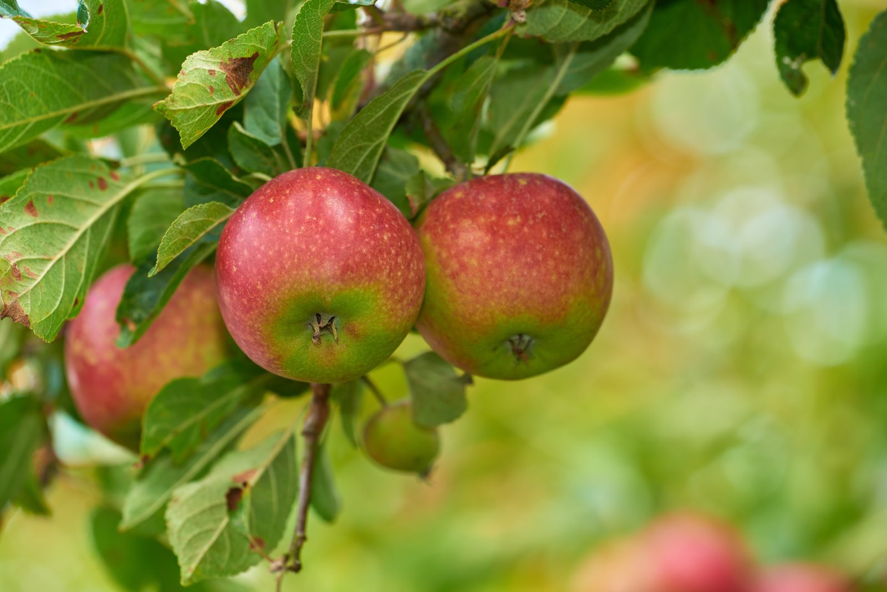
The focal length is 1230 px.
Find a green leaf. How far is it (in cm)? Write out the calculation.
Location: (233, 510)
Edge pixels: (182, 582), (294, 437)
Apparent size = √((294 − 182)² + (582 − 437)²) = 183 px
Real size ≈ 7.2 cm
Depth = focal length × real size / apparent size = 1230 × 7.2 / 183 = 48.4 cm
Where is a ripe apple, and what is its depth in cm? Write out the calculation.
Location: (319, 276)
Edge pixels: (290, 172), (348, 379)
Apparent size = √((348 − 290)² + (379 − 172)²) = 215 px
Real size ≈ 7.2 cm
Depth = focal length × real size / apparent size = 1230 × 7.2 / 215 = 41.2 cm
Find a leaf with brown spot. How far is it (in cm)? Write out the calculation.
Location: (222, 97)
Edge pixels: (172, 124), (275, 26)
Apparent size = √((275 − 172)² + (124 − 26)²) = 142 px
Real size ≈ 4.7 cm
Depth = focal length × real size / apparent size = 1230 × 4.7 / 142 = 40.7 cm
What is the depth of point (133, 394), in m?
0.540
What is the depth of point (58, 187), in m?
0.469
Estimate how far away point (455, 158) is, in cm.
49.5
